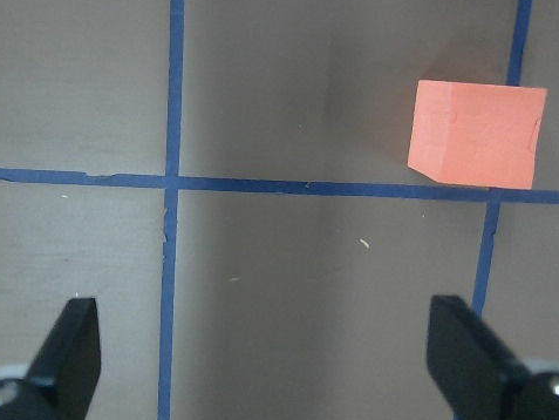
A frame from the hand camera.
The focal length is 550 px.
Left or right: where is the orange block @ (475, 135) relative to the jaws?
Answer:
Easy: right.
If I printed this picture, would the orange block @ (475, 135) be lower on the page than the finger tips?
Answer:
No.
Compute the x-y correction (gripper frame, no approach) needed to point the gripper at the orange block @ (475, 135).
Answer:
It's 139 mm right and 27 mm up.
